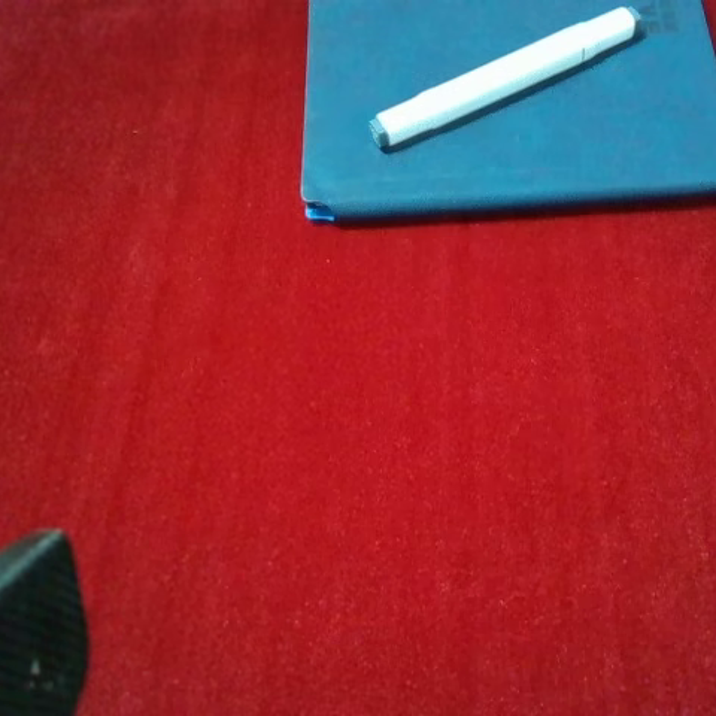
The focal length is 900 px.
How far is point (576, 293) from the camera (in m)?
0.41
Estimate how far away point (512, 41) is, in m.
0.48
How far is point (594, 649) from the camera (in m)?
0.33
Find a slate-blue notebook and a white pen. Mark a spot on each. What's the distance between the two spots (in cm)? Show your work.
Slate-blue notebook: at (636, 126), depth ≈ 44.4 cm
White pen: at (572, 45), depth ≈ 45.6 cm
Difference in the image plane ≈ 5.2 cm
Depth difference = 45.6 - 44.4 = 1.2 cm
Straight-line distance = √(difference in the image plane² + depth difference²) = √(5.2² + 1.2²) = 5.3 cm
